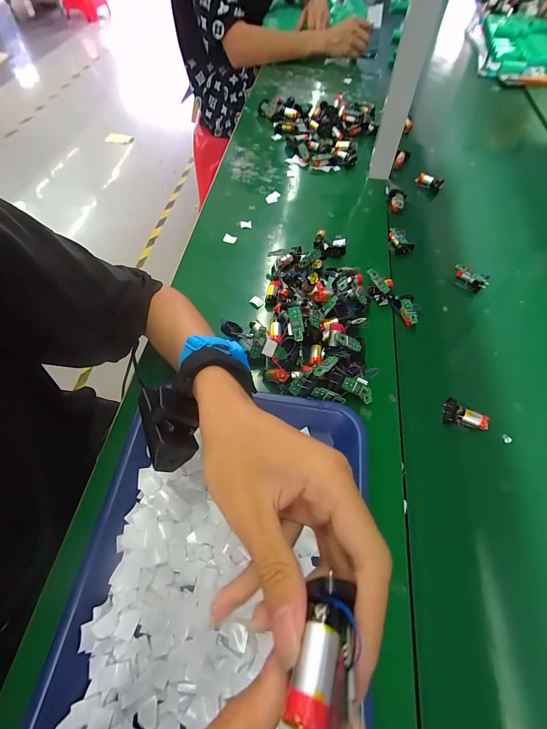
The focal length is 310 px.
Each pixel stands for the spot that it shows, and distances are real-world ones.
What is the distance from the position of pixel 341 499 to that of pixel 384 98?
38.25 inches

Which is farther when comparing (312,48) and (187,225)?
(187,225)

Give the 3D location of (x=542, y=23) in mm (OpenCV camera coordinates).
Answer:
(884, -1122, 1024)

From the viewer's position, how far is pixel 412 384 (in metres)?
0.49

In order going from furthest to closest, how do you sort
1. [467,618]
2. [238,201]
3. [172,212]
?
[172,212] > [238,201] > [467,618]

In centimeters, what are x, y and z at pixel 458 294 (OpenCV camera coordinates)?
(30.0, -11.3, 50.5)

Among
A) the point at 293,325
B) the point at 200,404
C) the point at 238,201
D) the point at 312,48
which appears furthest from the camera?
the point at 312,48

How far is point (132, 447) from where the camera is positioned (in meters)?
0.33

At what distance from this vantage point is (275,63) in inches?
36.96

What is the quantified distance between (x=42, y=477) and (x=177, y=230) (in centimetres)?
190.2

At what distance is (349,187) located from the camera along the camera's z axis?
24.93 inches

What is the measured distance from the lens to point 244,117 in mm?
755

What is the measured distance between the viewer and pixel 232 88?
1.06 metres

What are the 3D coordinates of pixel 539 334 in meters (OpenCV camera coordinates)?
(0.396, -0.045, 0.465)

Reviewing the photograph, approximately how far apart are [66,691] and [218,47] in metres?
1.39

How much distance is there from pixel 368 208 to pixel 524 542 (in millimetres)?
614

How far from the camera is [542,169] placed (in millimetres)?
684

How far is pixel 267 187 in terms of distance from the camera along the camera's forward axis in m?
0.61

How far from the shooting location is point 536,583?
447 mm

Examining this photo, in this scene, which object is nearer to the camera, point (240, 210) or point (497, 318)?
point (497, 318)

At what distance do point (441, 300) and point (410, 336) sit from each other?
0.08m

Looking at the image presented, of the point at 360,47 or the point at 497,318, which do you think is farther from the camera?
the point at 360,47

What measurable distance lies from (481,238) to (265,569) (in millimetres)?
631
